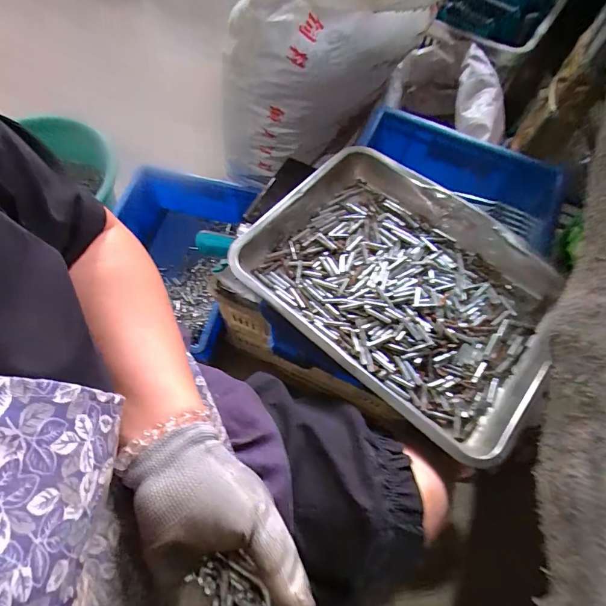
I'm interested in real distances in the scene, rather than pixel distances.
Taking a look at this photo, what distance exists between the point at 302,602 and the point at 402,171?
18.21 inches

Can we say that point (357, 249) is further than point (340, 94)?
No

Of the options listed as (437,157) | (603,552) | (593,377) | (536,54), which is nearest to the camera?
(603,552)

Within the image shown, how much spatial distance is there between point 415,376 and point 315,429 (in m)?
0.131

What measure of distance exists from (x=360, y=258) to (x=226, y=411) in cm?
24.0

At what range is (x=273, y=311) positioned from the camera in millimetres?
410

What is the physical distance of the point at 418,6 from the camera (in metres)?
0.527

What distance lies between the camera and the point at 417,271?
456mm

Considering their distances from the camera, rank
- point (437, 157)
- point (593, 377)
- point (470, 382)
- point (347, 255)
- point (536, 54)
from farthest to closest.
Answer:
point (536, 54) → point (437, 157) → point (347, 255) → point (470, 382) → point (593, 377)

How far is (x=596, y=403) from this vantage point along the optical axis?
0.241 meters

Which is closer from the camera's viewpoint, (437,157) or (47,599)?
(47,599)

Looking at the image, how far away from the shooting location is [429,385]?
398 mm

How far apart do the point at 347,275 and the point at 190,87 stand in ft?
1.842

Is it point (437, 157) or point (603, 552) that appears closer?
point (603, 552)

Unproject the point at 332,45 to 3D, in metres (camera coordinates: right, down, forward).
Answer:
(0.046, -0.394, 0.578)

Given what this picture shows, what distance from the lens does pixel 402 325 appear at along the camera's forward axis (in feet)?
1.374

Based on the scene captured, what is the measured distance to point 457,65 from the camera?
88.9cm

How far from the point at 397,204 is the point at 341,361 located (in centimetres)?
24.9

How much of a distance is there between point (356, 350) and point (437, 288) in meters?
0.126

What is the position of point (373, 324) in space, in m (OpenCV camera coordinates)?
(0.078, 0.024, 0.418)

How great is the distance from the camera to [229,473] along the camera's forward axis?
0.811 ft

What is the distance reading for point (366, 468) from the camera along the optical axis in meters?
0.310

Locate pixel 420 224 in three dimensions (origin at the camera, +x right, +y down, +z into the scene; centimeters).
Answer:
(15.5, -10.3, 49.9)
